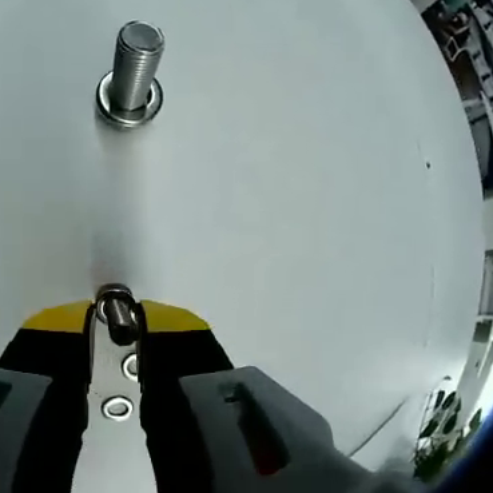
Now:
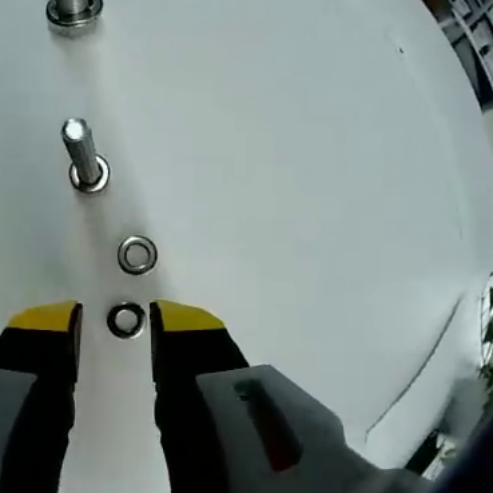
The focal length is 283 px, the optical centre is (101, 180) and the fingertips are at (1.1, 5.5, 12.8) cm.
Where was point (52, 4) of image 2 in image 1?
[106, 86]
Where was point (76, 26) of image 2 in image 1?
[127, 125]
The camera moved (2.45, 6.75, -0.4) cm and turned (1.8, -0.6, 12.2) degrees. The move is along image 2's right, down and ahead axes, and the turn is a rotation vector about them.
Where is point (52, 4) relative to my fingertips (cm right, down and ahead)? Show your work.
In image 1: (106, 86)
Lens distortion: too large to triangulate
Depth ≈ 15.6 cm
Right of the camera ≈ -3.2 cm
Down from the camera ≈ -11.4 cm
Offset = (right, down, depth) − fingertips = (-3.2, -11.4, 15.6) − (1.1, 5.5, 12.8) = (-4.3, -16.9, 2.8) cm
Between the fingers? no
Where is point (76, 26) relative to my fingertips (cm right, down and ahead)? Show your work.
In image 1: (127, 125)
Lens distortion: too large to triangulate
Depth ≈ 15.5 cm
Right of the camera ≈ -1.5 cm
Down from the camera ≈ -9.5 cm
Offset = (right, down, depth) − fingertips = (-1.5, -9.5, 15.5) − (1.1, 5.5, 12.8) = (-2.6, -15.0, 2.7) cm
Between the fingers? no
